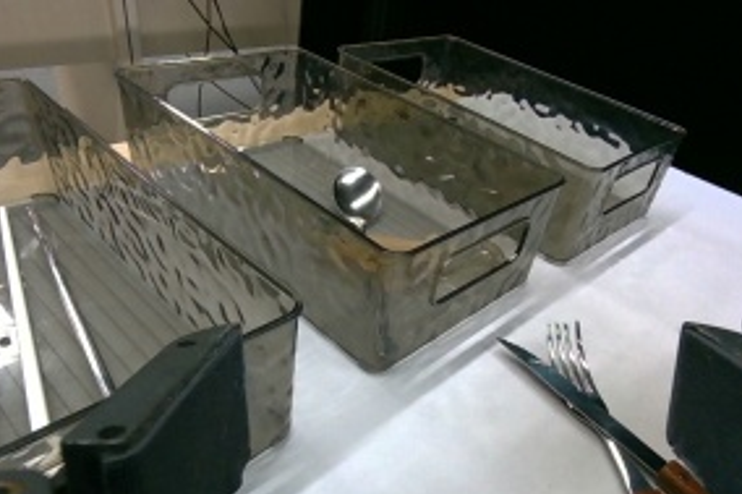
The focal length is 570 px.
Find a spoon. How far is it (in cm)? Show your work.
Position in the image: (356, 184)
Edge pixels: (338, 175), (377, 214)
Apparent size = √((377 - 338)² + (214 - 175)²) = 55 px
Real size ≈ 3.8 cm
Depth = focal length × real size / apparent size = 570 × 3.8 / 55 = 39.4 cm
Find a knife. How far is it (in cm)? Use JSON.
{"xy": [677, 484], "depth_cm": 26.1}
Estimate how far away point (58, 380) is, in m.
0.257
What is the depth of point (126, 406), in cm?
6.9
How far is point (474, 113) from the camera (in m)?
0.408
